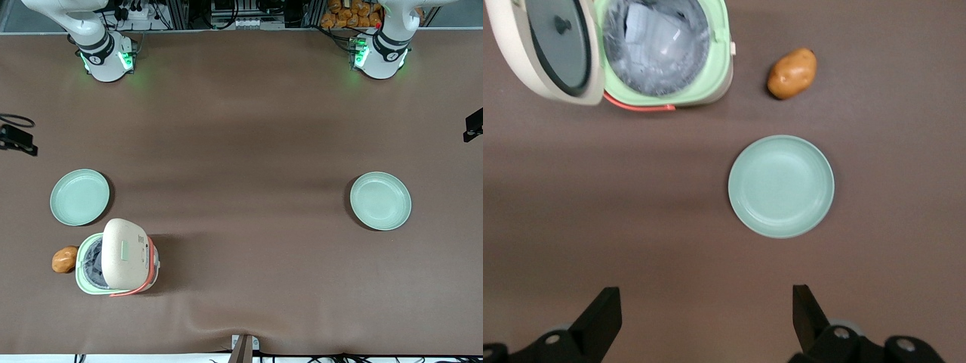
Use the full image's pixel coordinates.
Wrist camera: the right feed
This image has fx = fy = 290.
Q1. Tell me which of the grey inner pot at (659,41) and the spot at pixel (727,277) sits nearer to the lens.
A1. The grey inner pot at (659,41).

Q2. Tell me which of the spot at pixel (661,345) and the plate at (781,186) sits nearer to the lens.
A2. The plate at (781,186).

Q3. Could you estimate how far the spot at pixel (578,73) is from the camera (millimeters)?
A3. 346mm.

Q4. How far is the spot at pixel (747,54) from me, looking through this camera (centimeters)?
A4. 52.9cm.

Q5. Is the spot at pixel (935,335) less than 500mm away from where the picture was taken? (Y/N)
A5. N.

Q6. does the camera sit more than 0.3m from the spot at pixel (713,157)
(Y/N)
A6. Y.

